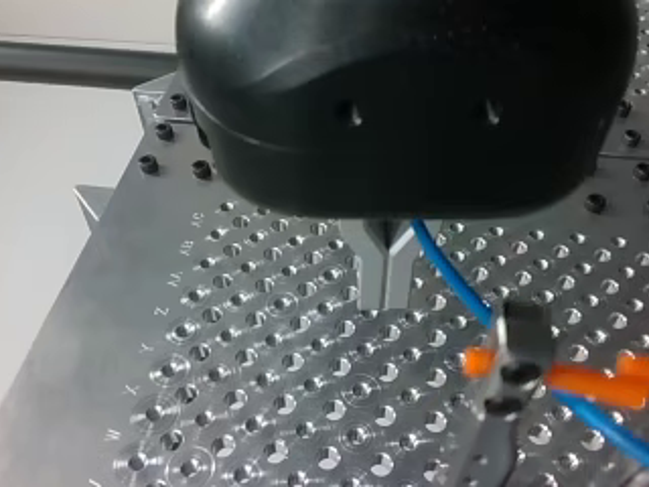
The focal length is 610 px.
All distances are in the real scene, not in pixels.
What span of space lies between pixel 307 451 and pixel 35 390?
114 mm

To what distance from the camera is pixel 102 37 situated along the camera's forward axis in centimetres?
172.7

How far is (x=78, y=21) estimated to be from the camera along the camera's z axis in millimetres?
1701

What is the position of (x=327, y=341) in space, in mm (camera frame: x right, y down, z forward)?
(1, 43, 266)

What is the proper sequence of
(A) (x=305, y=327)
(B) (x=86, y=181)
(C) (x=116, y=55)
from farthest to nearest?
(B) (x=86, y=181), (C) (x=116, y=55), (A) (x=305, y=327)

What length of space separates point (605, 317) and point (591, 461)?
7.2 cm

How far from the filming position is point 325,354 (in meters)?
0.262

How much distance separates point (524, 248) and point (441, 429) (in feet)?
0.364

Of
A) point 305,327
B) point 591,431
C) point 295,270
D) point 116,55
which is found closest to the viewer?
point 591,431

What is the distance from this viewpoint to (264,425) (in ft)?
0.787

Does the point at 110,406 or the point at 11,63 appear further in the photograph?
the point at 11,63

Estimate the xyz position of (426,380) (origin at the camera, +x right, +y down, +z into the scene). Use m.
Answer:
(0.043, 0.057, 0.253)

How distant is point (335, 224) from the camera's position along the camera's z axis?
1.038ft

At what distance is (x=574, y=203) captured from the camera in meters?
0.326

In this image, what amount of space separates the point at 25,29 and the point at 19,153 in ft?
1.592

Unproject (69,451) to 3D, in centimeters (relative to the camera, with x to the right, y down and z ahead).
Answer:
(-9.6, 7.9, 23.4)

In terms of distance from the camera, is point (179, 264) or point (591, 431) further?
point (179, 264)

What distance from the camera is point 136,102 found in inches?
17.16

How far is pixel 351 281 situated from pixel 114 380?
112 millimetres

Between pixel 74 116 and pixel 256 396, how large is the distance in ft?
4.833

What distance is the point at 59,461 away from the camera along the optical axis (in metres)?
0.231

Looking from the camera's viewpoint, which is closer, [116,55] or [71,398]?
[71,398]

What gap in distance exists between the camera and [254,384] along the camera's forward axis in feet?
0.827
